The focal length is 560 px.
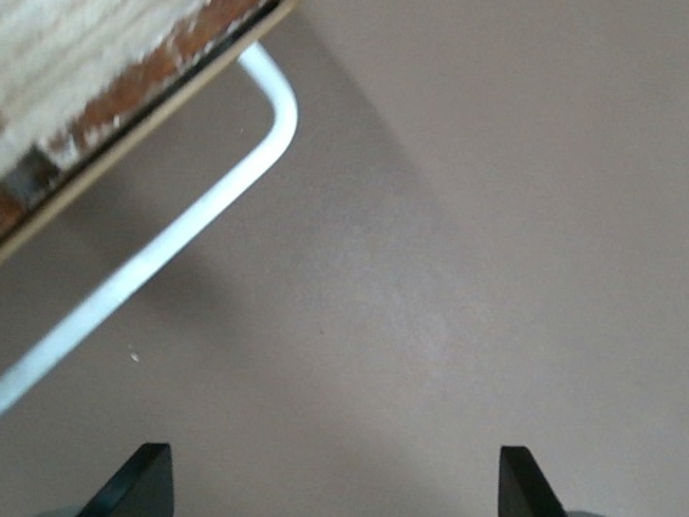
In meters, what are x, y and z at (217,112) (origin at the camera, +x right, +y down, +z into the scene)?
(-0.068, -0.079, 0.305)

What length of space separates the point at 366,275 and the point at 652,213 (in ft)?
0.718

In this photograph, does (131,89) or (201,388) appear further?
(201,388)

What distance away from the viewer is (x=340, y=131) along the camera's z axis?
324 mm

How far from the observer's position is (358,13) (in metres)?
0.319

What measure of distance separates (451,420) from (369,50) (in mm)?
237

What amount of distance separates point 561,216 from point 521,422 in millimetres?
145

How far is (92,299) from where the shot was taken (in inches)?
11.74

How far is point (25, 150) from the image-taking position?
0.142 m

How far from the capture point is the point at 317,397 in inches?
13.27

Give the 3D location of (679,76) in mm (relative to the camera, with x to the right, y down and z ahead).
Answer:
(238, -129, 383)

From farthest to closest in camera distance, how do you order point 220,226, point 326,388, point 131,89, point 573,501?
1. point 573,501
2. point 326,388
3. point 220,226
4. point 131,89

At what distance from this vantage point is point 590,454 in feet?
1.306

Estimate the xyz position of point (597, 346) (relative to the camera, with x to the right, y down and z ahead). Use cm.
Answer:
(18.2, 6.3, 38.9)

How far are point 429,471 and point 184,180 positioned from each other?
0.239 metres

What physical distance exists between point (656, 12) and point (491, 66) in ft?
0.446

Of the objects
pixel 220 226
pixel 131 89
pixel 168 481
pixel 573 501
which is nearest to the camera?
pixel 131 89

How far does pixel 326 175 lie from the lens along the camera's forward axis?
324 mm

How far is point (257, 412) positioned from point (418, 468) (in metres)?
0.115

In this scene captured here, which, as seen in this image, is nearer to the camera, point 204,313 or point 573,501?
point 204,313

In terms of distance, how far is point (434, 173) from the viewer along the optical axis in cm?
34.2

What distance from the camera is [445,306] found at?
1.160 feet
